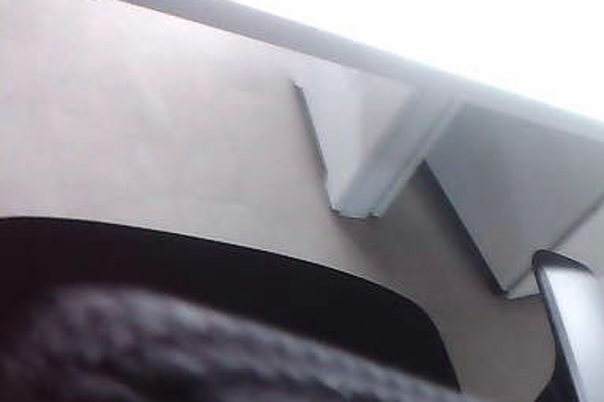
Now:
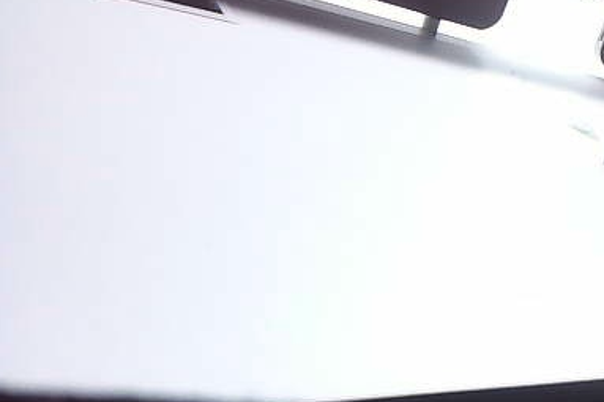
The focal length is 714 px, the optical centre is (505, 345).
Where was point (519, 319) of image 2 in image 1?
[413, 9]
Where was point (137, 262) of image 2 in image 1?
out of view
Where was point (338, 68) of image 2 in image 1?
out of view
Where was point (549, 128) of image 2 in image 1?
out of view
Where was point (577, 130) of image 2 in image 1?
out of view
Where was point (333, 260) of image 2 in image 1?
out of view
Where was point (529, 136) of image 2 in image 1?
out of view
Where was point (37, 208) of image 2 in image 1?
out of view
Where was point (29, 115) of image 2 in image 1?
out of view
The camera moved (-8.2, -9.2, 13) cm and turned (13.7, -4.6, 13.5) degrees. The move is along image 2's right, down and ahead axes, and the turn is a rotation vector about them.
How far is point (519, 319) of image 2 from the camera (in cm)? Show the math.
Same point in image 1: (413, 9)
Lens distortion: small
Without the rotation = (413, 9) rotated by (-13.7, 4.6, -13.5) degrees = (425, 222)
Shift in y = 222 − 319 = -97 px
Pixels from centre = 222 − 345 = -123 px
Depth = (focal length × move down − pixels from centre × move ahead) ÷ shift = (714 × (-9.2) − (-123) × 13) ÷ (-97) = (-6568.8 − (-1599)) ÷ (-97) = -4969.8 ÷ (-97) = 51.2 cm
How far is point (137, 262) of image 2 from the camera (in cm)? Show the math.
Same point in image 1: out of view, so can't triangulate
Depth by eye ≈ 40.1 cm
